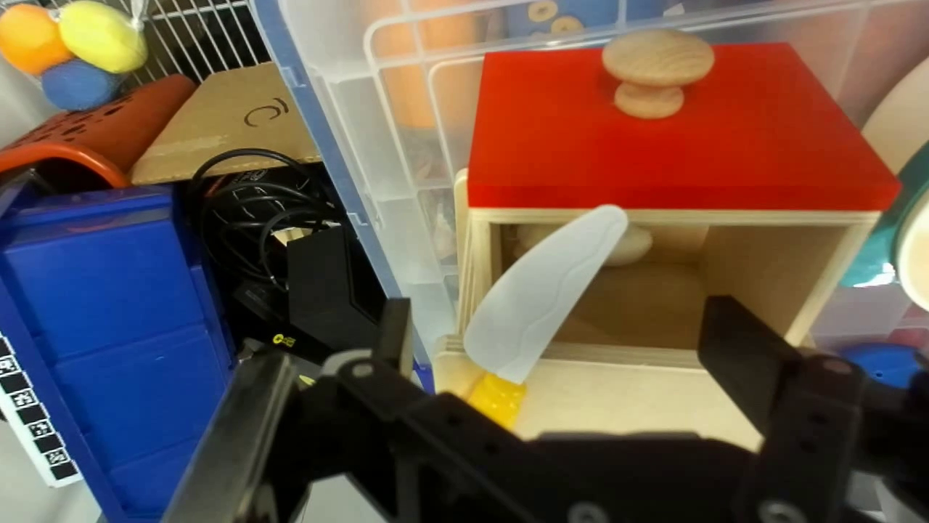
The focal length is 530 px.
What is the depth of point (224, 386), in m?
0.500
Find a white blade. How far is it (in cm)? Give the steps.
Location: (541, 297)
Endpoints: (514, 263), (574, 303)
Size in pixels = sqrt((574 - 514)^2 + (303 - 263)^2) = 72 px
True size ≈ 2.2 cm
Distance = focal length * true size / size in pixels = 530 * 2.2 / 72 = 16.2 cm
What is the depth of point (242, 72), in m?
0.620
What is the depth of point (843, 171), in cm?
14.3
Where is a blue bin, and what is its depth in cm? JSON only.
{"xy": [109, 269], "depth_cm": 41.4}
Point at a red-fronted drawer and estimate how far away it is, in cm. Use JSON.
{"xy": [639, 159], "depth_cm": 15.6}
